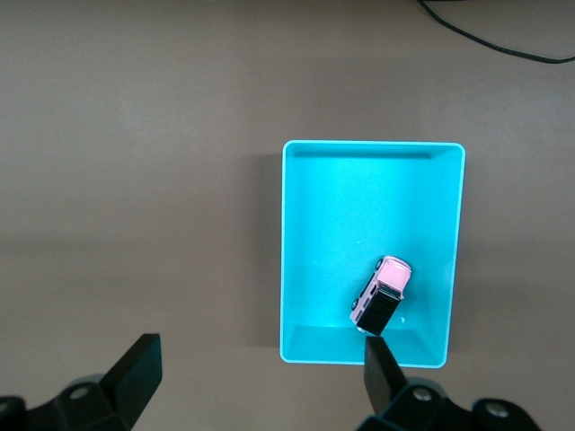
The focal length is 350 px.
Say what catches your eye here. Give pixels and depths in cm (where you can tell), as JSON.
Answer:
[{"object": "cable", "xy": [503, 49]}, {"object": "bin", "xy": [359, 215], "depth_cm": 57.2}, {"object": "jeep", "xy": [382, 294], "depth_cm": 52.6}]

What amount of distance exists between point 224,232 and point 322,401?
355mm

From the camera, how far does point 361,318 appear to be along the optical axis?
1.759ft

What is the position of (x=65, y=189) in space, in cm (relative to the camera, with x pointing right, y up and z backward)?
(-38.4, 4.6, -58.9)

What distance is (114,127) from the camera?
0.57 m

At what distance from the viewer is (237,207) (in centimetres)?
57.9

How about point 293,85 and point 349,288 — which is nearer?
point 293,85

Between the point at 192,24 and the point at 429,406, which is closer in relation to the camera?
the point at 429,406

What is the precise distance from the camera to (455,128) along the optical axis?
542 millimetres

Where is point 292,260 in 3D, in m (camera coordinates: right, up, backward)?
(0.005, -0.073, -0.578)

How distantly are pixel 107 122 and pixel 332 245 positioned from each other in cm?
42.4

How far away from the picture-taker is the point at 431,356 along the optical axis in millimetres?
521

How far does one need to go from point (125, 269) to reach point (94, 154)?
202 mm

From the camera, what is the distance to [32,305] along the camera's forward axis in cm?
62.5

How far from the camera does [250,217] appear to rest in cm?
58.0

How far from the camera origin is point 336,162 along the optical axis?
561 millimetres

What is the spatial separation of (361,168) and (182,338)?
0.43m

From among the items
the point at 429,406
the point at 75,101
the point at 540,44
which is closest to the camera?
the point at 429,406
